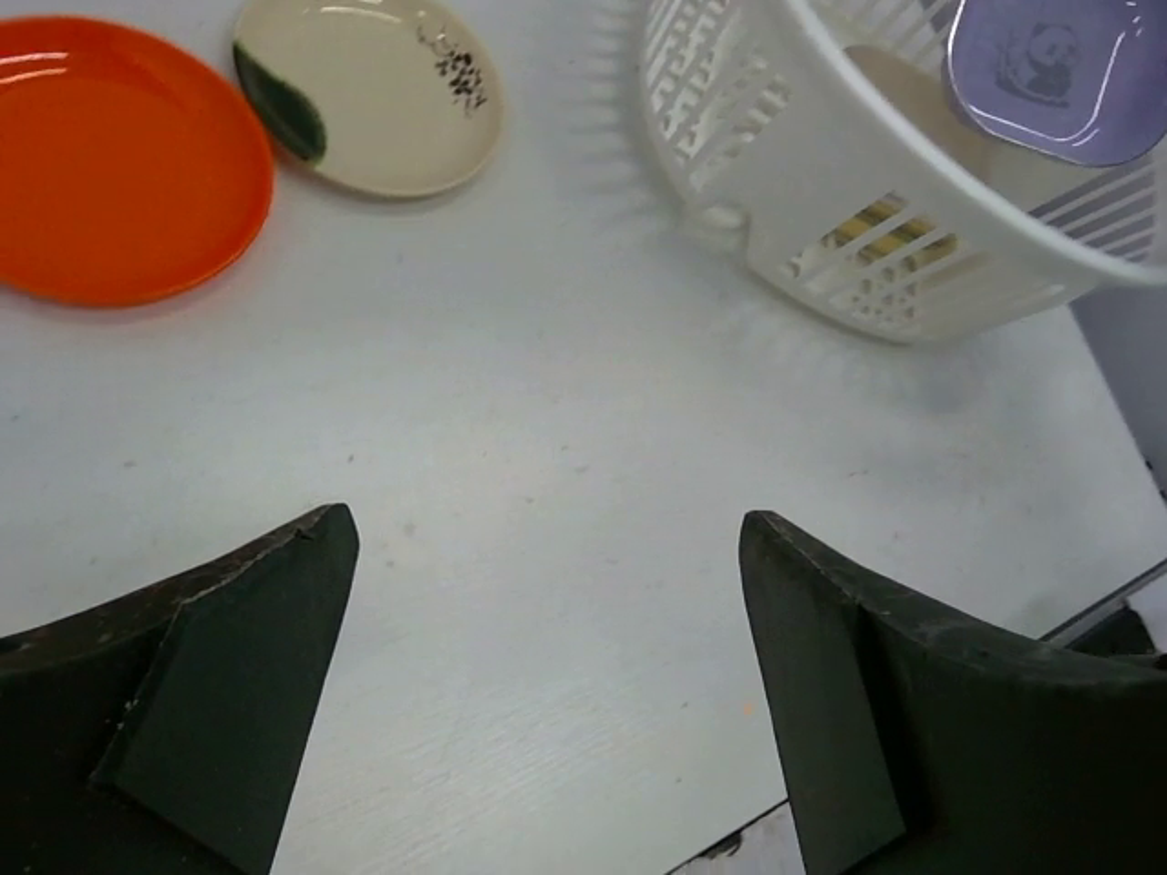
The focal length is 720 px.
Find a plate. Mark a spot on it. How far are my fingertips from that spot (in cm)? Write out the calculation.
Where the fingertips would meet: pixel (544, 525), depth ≈ 14.9 cm
Plate: pixel (378, 92), depth ≈ 41.4 cm
Ahead = object depth − fingertip depth = 41.4 − 14.9 = 26.5 cm
Right of the fingertips ≈ -10.6 cm
Down from the fingertips ≈ -22.2 cm
Distance = √(ahead² + right² + down²) = √(26.5² + (-10.6)² + (-22.2)²) = 36.2 cm
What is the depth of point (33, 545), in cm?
28.9
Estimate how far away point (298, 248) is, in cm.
37.0
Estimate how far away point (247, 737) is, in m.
0.103
